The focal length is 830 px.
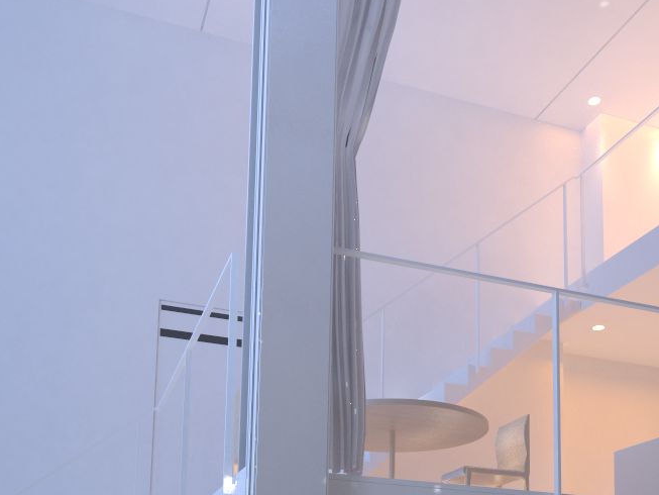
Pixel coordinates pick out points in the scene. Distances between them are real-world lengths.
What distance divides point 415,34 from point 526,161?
0.87 meters

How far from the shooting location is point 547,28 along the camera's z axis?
4.18 metres

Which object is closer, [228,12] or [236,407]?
[236,407]

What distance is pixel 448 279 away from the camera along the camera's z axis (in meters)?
4.19

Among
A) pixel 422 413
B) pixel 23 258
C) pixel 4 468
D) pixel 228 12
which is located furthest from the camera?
pixel 228 12

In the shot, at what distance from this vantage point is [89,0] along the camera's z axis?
13.6ft

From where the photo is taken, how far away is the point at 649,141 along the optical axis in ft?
15.5

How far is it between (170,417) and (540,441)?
180 centimetres

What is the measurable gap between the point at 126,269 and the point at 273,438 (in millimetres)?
2219

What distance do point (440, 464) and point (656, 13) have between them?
212cm

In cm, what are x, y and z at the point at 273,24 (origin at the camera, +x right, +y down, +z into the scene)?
(-11, -43, 199)

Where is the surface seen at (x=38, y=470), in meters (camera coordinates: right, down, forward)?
(-1.15, 0.85, 3.21)

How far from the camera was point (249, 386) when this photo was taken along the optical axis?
5.62 ft

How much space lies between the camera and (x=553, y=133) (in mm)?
4750

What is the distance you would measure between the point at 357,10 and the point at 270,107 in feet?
1.68

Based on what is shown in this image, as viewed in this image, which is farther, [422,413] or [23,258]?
[23,258]

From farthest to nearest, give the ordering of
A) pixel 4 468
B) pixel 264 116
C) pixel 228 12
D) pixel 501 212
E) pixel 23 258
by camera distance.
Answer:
pixel 501 212
pixel 228 12
pixel 23 258
pixel 4 468
pixel 264 116

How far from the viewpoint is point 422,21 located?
4.17 metres

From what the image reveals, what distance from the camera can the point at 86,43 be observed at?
13.3ft

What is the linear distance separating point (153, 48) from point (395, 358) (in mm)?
1697

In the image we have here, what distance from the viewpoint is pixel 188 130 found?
159 inches

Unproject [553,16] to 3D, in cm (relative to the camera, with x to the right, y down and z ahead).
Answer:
(97, -93, 411)

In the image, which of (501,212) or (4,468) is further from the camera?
(501,212)
